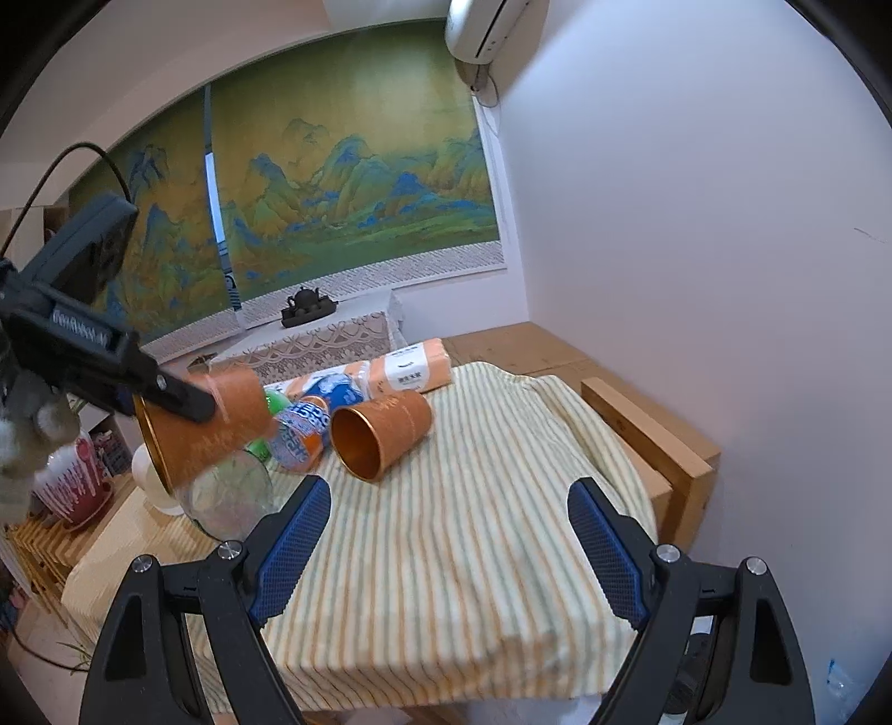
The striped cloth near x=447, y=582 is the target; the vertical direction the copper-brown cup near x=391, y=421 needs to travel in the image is down.
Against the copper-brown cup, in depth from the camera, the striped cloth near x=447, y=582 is closer.
